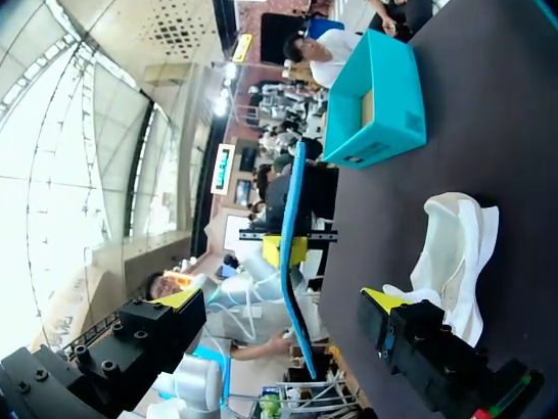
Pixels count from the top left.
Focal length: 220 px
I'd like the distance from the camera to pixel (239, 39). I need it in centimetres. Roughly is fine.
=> ~482 cm
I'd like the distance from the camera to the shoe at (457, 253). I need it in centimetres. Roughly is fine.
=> ~21 cm
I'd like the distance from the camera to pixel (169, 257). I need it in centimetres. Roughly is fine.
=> ~650 cm
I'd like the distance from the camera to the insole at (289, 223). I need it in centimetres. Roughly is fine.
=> ~16 cm
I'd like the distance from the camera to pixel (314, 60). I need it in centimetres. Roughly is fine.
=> ~121 cm
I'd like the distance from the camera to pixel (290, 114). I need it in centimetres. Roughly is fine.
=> ~483 cm
